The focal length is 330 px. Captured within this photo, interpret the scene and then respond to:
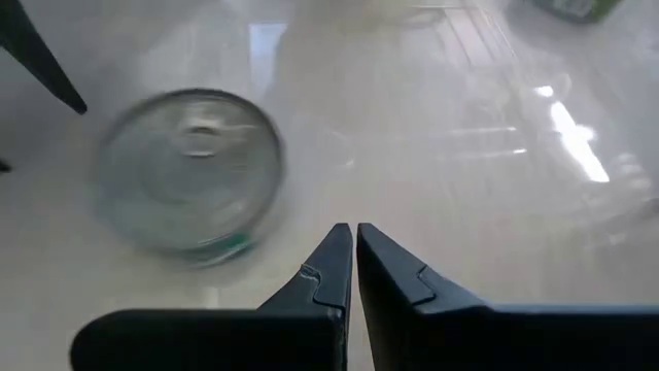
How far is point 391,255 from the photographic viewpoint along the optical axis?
8.1 centimetres

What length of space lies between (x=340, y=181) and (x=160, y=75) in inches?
5.41

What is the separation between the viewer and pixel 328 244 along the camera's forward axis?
0.285 feet

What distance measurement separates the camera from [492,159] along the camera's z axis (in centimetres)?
21.4

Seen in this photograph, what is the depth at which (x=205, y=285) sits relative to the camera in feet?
0.510

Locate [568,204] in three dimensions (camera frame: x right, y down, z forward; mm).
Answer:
(148, 12, 204)

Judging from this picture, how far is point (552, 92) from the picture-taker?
0.833 ft

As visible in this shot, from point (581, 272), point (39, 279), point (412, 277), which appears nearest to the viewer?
point (412, 277)

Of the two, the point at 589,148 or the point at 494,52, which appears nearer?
the point at 589,148

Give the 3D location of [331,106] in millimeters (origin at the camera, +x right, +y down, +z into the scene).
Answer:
(2, -52, 220)

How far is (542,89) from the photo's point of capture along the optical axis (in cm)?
25.4

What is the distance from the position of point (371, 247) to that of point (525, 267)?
0.136 meters

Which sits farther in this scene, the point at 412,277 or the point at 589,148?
the point at 589,148

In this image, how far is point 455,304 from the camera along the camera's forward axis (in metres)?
0.059

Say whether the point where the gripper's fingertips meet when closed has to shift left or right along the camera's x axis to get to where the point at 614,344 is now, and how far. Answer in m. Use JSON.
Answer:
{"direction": "right", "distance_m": 0.020}

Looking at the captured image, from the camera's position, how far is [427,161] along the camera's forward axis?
0.679 ft

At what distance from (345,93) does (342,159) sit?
0.178 feet

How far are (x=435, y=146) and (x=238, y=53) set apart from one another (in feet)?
0.491

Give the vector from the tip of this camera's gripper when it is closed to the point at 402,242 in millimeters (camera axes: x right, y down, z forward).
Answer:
(29, 12, 69)

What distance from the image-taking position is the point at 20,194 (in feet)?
0.548

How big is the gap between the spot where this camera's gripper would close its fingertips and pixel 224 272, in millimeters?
81

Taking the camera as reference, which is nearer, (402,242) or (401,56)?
(402,242)

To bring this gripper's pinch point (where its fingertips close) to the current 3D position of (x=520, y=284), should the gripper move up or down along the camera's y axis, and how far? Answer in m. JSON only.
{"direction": "down", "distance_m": 0.034}

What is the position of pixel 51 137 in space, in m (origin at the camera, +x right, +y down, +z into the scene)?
(-0.154, -0.027, 0.185)

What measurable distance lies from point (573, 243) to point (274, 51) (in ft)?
0.745

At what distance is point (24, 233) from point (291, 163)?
0.134m

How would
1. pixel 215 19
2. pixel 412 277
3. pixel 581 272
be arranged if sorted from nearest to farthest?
1. pixel 412 277
2. pixel 581 272
3. pixel 215 19
